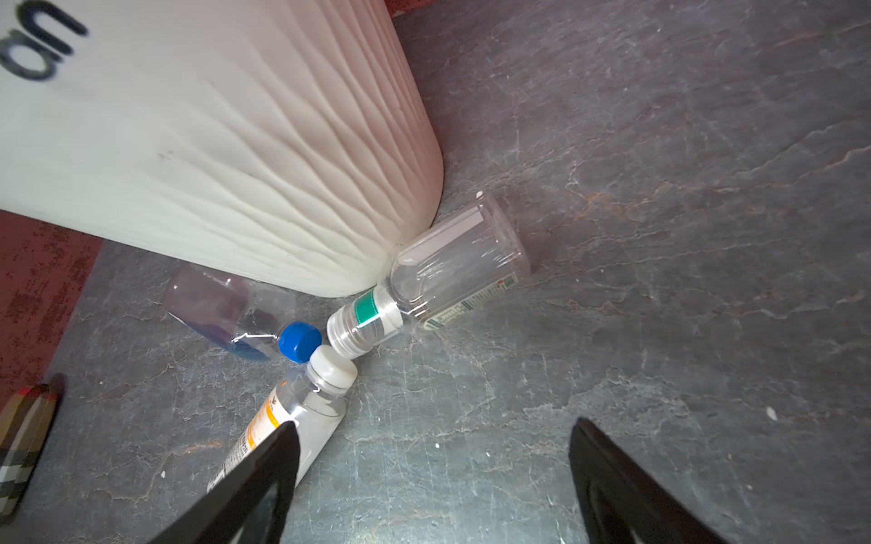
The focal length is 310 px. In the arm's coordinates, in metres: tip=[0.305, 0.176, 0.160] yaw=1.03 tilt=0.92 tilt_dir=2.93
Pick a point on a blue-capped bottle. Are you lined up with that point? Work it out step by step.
Blue-capped bottle: at (237, 310)
Going straight down, the gripper lands at: (508, 414)
Offset right in the image ≈ -0.215 m
Offset up in the image ≈ 0.078 m
Image right, in the arm's axes = (cos(yaw), sin(yaw)) = (cos(1.03), sin(1.03)) = (0.515, 0.857)
Image up, in the arm's axes = (-sin(yaw), cos(yaw)) = (-0.857, 0.515)
Move = offset right × image right + offset up × image up = -0.215 × (0.515, 0.857) + 0.078 × (-0.857, 0.515) = (-0.178, -0.144) m
Target = tip + move = (0.305, 0.176) + (-0.178, -0.144) = (0.127, 0.032) m
Length of the move = √((-0.178)² + (-0.144)²) = 0.229 m
Lined up (within 0.02 m)? 0.229 ≥ 0.02, so no
